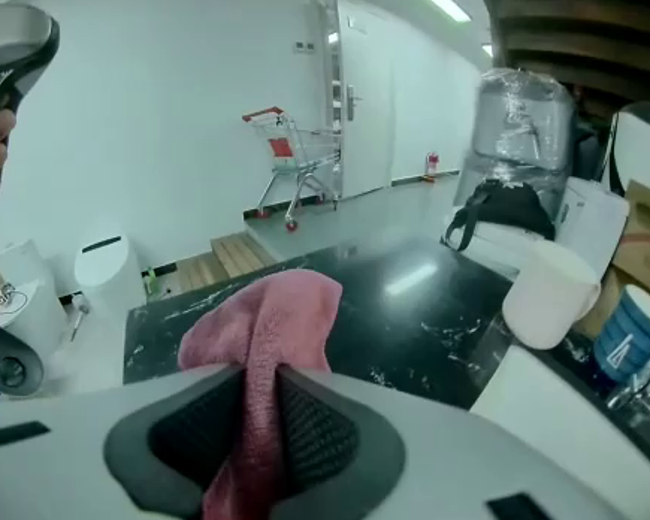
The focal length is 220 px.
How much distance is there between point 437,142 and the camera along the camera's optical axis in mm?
3201

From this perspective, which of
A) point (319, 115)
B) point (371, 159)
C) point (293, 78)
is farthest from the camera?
point (371, 159)

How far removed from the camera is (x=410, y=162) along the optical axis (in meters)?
3.006

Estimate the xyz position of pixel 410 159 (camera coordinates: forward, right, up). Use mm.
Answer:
(2983, 1212, 1351)

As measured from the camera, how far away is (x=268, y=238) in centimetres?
165.3

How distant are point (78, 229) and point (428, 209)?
3.147 meters

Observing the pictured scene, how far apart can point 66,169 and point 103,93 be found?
603 mm

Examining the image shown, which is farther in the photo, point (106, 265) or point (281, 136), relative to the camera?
point (281, 136)

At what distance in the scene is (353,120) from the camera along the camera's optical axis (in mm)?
2052

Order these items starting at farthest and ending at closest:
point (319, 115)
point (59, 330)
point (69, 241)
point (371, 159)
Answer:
point (371, 159) → point (319, 115) → point (69, 241) → point (59, 330)

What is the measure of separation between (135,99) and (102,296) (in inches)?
53.27

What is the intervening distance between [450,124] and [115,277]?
457.4 centimetres

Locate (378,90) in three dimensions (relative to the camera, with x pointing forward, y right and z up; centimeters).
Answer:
(214.1, 67.1, 179.7)

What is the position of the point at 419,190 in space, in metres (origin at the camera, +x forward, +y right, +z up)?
(2.895, 1.247, 0.880)

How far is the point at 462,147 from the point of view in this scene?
3.716 meters

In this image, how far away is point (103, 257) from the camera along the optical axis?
983 millimetres

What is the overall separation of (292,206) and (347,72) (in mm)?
1425

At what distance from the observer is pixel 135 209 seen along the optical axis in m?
1.270

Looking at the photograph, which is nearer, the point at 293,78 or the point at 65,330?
the point at 65,330

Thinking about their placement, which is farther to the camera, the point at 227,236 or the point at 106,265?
the point at 227,236

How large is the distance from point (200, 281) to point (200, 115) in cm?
126.5

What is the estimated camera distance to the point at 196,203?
1575 mm

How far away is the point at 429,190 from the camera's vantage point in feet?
9.533
